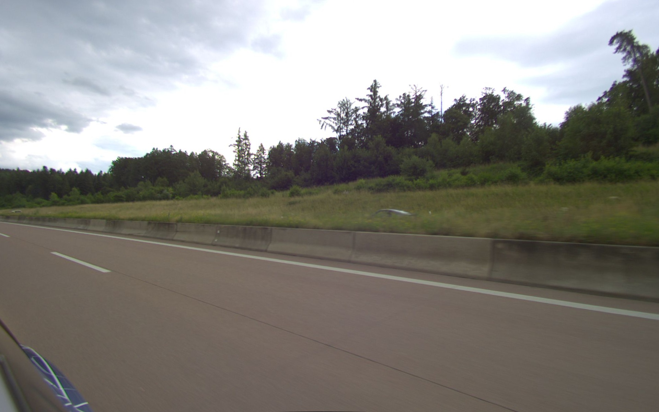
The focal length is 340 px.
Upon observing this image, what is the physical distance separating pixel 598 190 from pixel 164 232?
1298 inches

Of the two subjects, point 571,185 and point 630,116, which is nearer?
point 571,185

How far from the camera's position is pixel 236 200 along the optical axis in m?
64.6

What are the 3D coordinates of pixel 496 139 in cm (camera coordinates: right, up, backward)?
(2605, 962, -5175)

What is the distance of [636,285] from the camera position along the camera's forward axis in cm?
538

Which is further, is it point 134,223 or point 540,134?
point 540,134

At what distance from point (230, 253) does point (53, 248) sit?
26.8 ft

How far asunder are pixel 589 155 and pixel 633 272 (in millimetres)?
41041

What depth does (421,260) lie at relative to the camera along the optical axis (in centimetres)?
785

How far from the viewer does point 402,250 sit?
820 centimetres

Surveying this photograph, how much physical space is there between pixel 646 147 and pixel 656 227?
1829 inches

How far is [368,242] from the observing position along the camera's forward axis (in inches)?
351

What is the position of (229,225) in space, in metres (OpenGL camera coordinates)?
(-3.79, -0.80, -13.60)

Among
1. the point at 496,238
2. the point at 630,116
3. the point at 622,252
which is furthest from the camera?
the point at 630,116

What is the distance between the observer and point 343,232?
31.1 feet

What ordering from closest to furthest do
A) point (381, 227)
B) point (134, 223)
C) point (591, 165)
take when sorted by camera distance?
point (381, 227)
point (134, 223)
point (591, 165)

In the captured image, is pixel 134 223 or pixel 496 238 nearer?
pixel 496 238

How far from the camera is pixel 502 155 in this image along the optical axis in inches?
2018

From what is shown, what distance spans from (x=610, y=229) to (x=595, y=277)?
0.94 metres

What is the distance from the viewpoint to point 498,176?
38.1 metres

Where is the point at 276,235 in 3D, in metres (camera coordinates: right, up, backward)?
(-1.58, -0.98, -11.37)

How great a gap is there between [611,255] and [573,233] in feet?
2.22

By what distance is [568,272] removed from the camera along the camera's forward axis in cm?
601
